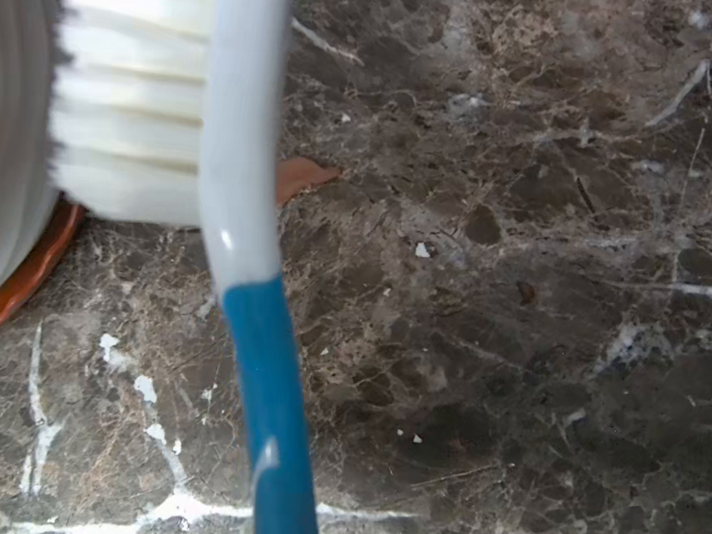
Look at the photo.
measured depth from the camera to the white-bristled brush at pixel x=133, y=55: 7 cm.
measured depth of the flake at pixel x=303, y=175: 22 cm.
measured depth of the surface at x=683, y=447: 23 cm.
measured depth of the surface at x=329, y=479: 20 cm.
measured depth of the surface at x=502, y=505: 21 cm.
